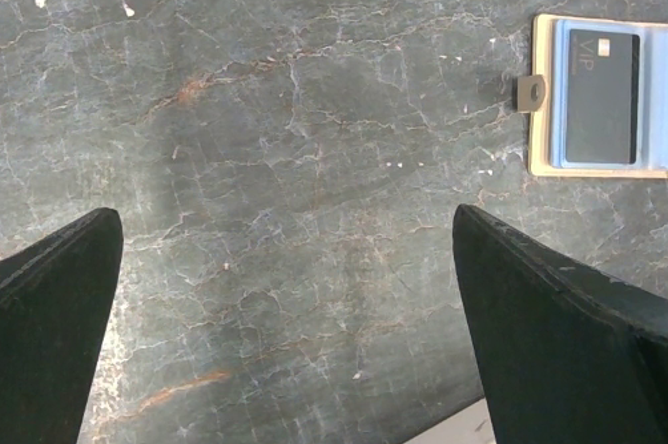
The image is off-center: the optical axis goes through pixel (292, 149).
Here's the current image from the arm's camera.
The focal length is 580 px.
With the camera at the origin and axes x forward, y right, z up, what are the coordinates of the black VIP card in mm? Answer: (372, 201, 42)
